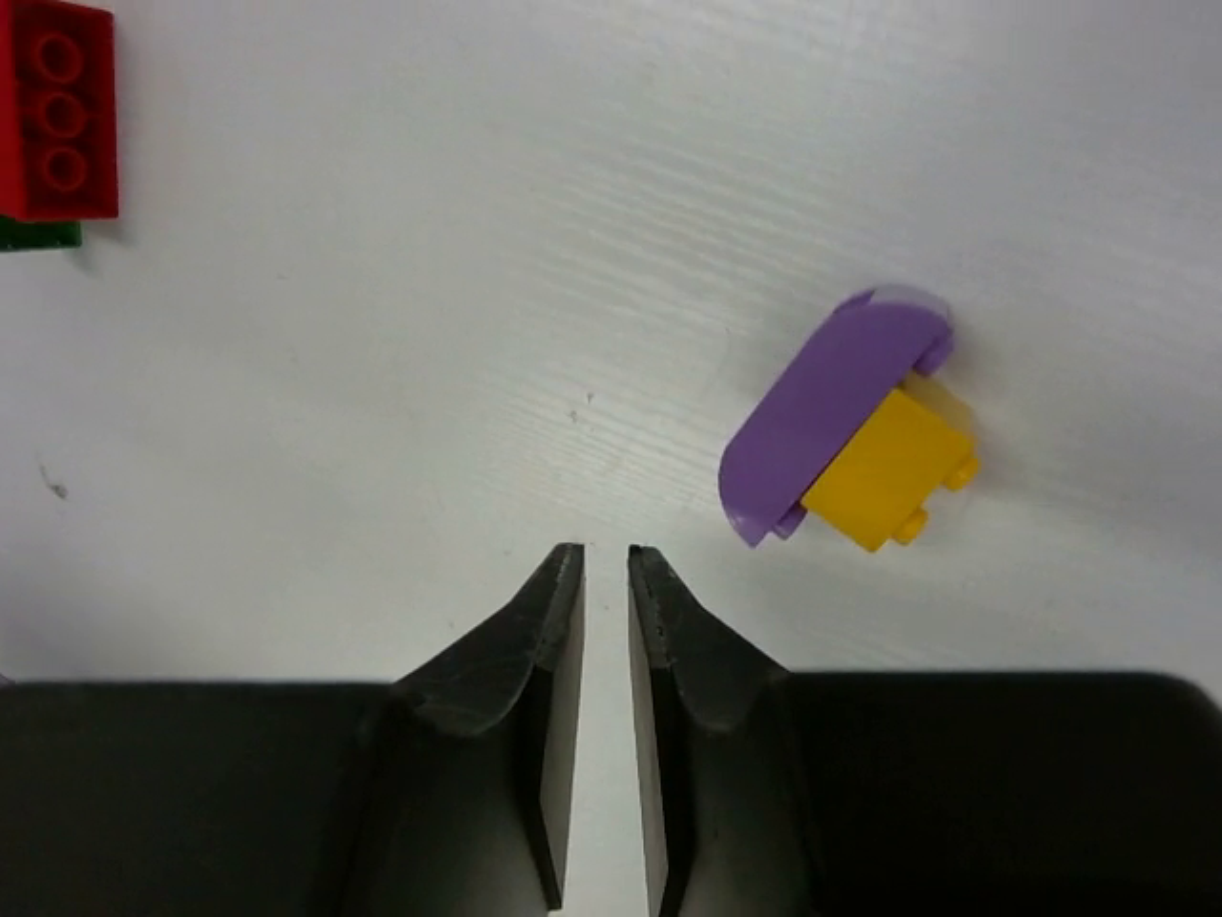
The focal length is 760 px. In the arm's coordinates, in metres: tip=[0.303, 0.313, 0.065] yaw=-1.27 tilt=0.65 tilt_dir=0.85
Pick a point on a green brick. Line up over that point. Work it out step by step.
Green brick: at (62, 234)
Spot straight below the gripper: (690, 468)
Offset right in the picture: about -0.224 m
Offset up in the picture: about 0.062 m
Picture right, in the arm's axes = (cos(yaw), sin(yaw)) = (cos(-1.27), sin(-1.27)) = (0.296, -0.955)
Picture up, in the arm's axes = (-sin(yaw), cos(yaw)) = (0.955, 0.296)
Move = offset right * picture right + offset up * picture up = -0.224 * (0.296, -0.955) + 0.062 * (0.955, 0.296) = (-0.007, 0.232) m
New position = tip + move = (0.303, 0.313) + (-0.007, 0.232) = (0.296, 0.545) m
Length of the move = sqrt((-0.007)^2 + 0.232^2) = 0.232 m
Lined up to begin with (within 0.02 m)? 0.232 >= 0.02, so no
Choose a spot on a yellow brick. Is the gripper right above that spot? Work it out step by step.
Yellow brick: at (909, 449)
Spot straight below the gripper: (690, 468)
Offset right in the picture: about 0.054 m
Offset up in the picture: about 0.021 m
Picture right, in the arm's axes = (cos(yaw), sin(yaw)) = (cos(-1.27), sin(-1.27)) = (0.296, -0.955)
Picture up, in the arm's axes = (-sin(yaw), cos(yaw)) = (0.955, 0.296)
Move = offset right * picture right + offset up * picture up = 0.054 * (0.296, -0.955) + 0.021 * (0.955, 0.296) = (0.036, -0.045) m
New position = tip + move = (0.303, 0.313) + (0.036, -0.045) = (0.339, 0.268) m
Length of the move = sqrt(0.036^2 + (-0.045)^2) = 0.058 m
Lined up (within 0.02 m)? 0.058 >= 0.02, so no
